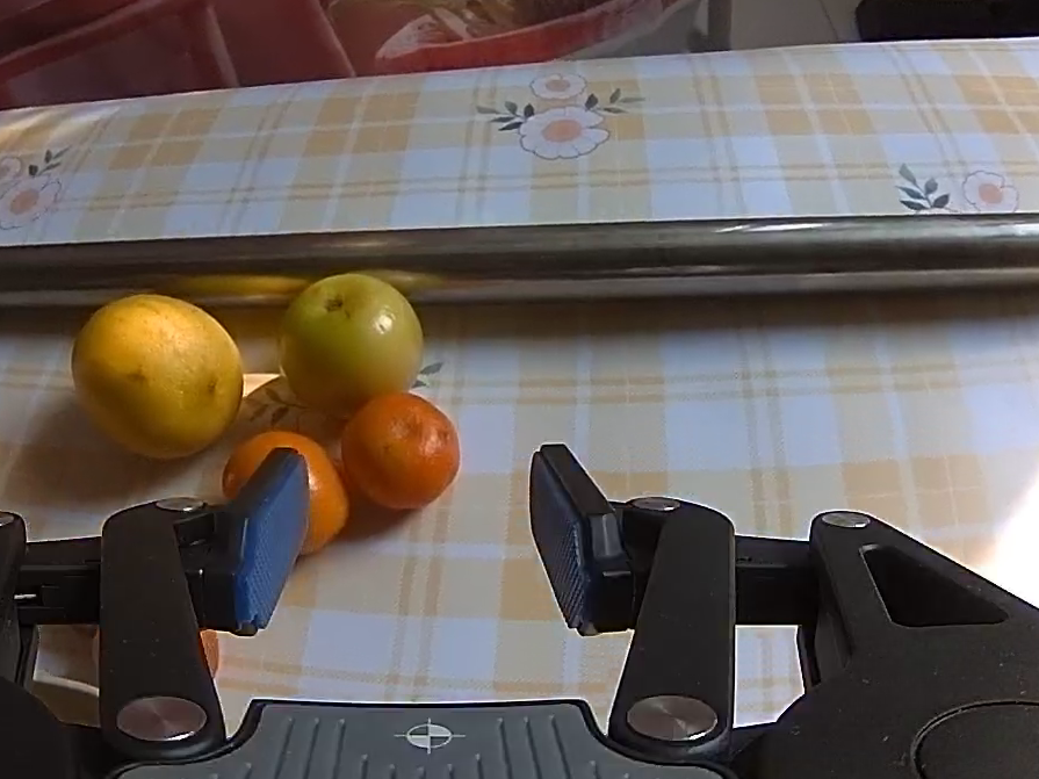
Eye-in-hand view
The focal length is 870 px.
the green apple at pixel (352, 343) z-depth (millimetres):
267
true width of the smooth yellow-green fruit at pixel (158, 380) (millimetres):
58
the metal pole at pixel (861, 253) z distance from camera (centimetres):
26.9
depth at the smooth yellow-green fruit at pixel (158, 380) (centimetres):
26.0
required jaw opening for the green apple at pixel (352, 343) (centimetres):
4.7
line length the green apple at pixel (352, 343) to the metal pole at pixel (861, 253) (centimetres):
17.4
